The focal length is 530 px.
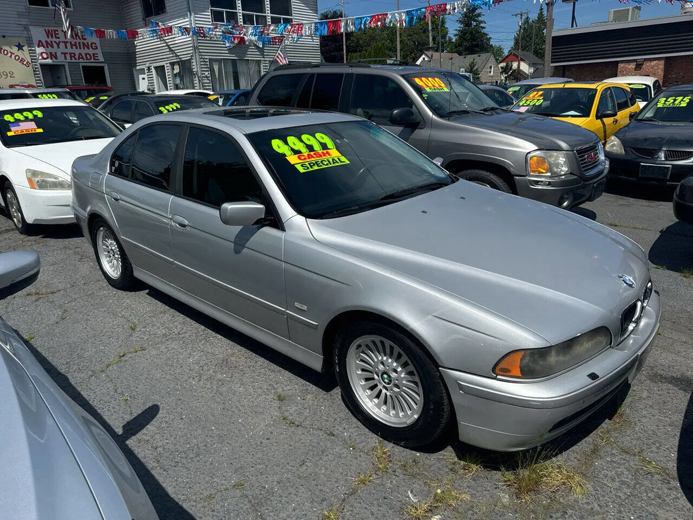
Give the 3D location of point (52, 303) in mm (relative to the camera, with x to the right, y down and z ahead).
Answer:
(-2646, 387, 4797)

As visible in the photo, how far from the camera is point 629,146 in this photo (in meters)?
7.70

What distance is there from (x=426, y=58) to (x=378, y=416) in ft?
182

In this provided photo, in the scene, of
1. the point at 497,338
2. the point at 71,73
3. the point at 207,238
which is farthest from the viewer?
the point at 71,73

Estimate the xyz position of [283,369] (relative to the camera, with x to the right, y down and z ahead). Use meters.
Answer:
(-0.42, 0.74, 3.59)

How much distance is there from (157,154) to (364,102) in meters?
3.09

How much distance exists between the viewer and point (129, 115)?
10.9m

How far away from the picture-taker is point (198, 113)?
13.2 ft

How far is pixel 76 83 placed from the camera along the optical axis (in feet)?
80.1

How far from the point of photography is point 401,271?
2596 mm

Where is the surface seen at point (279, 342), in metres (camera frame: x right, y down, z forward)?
(-0.41, 0.50, 3.24)

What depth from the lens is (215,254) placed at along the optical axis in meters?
3.44

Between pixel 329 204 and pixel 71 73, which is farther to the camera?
pixel 71 73

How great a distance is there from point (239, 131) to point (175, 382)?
1685 millimetres

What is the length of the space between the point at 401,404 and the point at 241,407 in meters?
1.03

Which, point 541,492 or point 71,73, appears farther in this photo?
point 71,73

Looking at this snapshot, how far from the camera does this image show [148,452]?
9.37 feet

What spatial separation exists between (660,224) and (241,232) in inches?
214

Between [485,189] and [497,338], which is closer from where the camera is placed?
[497,338]

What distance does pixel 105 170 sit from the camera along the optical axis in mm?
4602

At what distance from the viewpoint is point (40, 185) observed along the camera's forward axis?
624 centimetres

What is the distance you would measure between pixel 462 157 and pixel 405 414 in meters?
3.69

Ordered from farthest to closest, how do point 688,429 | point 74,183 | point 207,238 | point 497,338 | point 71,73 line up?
1. point 71,73
2. point 74,183
3. point 207,238
4. point 688,429
5. point 497,338
